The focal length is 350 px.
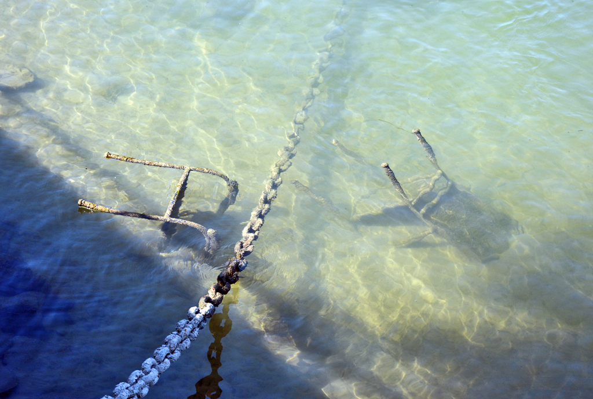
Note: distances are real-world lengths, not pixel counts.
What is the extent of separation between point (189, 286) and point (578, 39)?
950cm

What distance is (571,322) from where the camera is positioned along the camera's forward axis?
385cm

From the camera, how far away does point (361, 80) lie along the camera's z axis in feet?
22.2

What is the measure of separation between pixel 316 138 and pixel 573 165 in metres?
4.20

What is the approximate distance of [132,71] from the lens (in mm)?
6227

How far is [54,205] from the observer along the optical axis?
13.1ft

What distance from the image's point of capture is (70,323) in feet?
9.96

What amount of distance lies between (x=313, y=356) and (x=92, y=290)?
2.19m

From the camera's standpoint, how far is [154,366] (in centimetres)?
249

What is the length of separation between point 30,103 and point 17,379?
14.3 ft

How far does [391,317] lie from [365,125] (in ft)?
11.3

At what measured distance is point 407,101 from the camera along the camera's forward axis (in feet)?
21.2

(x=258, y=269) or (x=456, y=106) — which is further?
(x=456, y=106)

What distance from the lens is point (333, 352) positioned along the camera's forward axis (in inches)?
130

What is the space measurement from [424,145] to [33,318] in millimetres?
4580

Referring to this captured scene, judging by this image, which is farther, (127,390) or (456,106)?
(456,106)

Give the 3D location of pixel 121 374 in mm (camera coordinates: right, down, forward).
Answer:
(-1394, 1398, 2760)

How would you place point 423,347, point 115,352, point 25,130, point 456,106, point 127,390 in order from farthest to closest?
1. point 456,106
2. point 25,130
3. point 423,347
4. point 115,352
5. point 127,390

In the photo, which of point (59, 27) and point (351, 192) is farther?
point (59, 27)

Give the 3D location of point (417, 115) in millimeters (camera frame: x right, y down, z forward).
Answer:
(2177, -1519, 6234)

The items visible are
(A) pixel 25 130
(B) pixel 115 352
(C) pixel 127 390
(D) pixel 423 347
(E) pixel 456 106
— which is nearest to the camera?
(C) pixel 127 390

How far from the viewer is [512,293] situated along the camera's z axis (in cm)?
407

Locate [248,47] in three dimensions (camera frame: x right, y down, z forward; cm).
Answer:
(-99, -309, 706)
